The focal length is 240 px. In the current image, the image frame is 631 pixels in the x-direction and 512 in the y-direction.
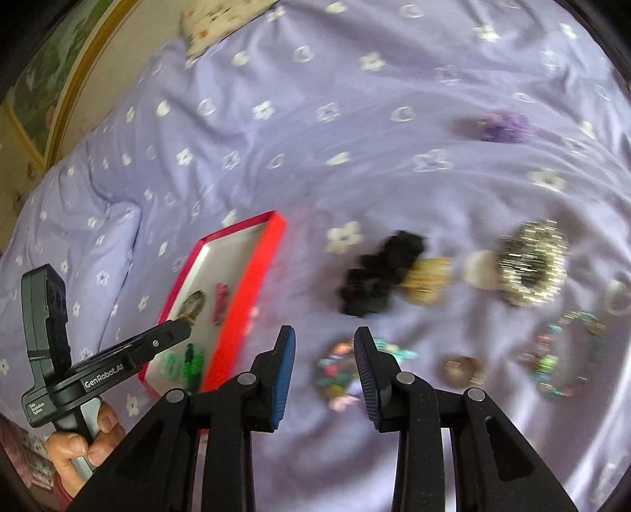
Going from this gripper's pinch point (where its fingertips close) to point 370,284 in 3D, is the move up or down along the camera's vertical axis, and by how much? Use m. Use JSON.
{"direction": "up", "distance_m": 0.025}

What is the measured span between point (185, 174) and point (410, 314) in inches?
23.73

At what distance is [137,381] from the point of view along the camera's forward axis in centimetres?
30.4

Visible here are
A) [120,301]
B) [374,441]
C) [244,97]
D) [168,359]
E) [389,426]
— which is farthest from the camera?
[120,301]

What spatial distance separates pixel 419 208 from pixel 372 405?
202mm

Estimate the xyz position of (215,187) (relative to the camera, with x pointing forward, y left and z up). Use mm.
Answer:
(498, 241, 190)

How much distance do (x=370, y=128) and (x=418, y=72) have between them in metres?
0.162

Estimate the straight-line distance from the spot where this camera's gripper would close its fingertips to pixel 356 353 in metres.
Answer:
0.025

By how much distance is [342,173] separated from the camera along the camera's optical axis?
1.035 ft

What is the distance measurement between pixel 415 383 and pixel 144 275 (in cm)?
66.8

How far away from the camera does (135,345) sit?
0.438 ft

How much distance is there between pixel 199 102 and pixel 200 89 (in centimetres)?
3.3

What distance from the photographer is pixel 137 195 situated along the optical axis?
0.622 metres

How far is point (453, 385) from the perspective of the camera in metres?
0.129

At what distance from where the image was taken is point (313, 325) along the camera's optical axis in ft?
0.706

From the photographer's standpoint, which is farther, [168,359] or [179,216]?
[179,216]

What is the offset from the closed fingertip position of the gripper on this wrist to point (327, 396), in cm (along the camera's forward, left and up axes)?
(3.7, -0.5, -5.9)

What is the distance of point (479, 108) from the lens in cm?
25.7

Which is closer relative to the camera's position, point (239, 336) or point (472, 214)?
point (472, 214)

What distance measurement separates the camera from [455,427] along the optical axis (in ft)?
0.202

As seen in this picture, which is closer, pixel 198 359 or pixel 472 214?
pixel 472 214

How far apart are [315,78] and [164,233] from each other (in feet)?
1.771

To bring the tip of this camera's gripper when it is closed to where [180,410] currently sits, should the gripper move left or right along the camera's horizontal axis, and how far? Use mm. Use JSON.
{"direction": "left", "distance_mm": 46}

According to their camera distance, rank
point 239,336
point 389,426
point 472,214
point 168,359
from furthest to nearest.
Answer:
point 168,359 > point 239,336 > point 472,214 > point 389,426

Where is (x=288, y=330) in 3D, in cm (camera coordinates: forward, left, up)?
(11.4, 1.5, -2.9)

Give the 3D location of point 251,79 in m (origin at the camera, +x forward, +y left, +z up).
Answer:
(0.386, 0.148, 0.410)

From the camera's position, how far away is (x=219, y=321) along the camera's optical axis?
0.281 metres
